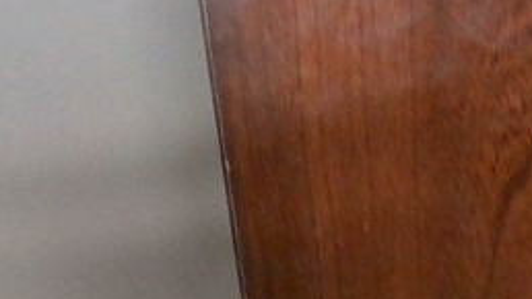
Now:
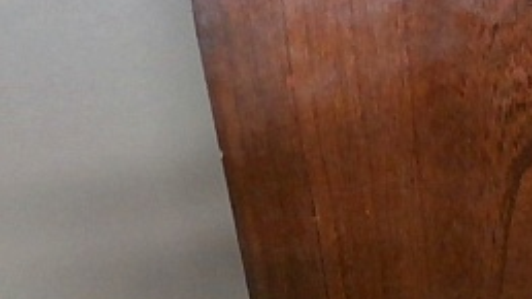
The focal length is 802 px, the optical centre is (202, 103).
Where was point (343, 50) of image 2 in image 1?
[351, 71]
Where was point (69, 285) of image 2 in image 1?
[48, 284]
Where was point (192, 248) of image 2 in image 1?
[173, 252]
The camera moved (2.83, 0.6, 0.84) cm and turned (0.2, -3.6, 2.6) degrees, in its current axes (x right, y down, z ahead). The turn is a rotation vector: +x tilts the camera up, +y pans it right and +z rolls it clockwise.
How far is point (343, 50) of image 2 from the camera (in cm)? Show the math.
Match in image 1: (351, 71)
Lens distortion: small
With the camera's turn undone = (351, 71) rotated by (-0.2, 3.6, -2.6) degrees = (402, 65)
Shift in x = 402 - 343 = 59 px
Pixels from centre = 402 - 202 = 200 px
Depth = (focal length × move right - pixels from centre × move ahead) / shift = (802 × 2.83 - 200 × 0.84) / 59 = (2269.66 - 168) / 59 = 2101.66 / 59 = 35.6 cm
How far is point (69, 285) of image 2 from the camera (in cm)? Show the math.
Match in image 1: (48, 284)
Lens distortion: small
With the camera's turn undone = (48, 284) rotated by (-0.2, 3.6, -2.6) degrees = (108, 291)
Shift in x = 108 - 69 = 39 px
Pixels from centre = 108 - 202 = -94 px
Depth = (focal length × move right - pixels from centre × move ahead) / shift = (802 × 2.83 - (-94) × 0.84) / 39 = (2269.66 - (-78.96)) / 39 = 2348.62 / 39 = 60.2 cm
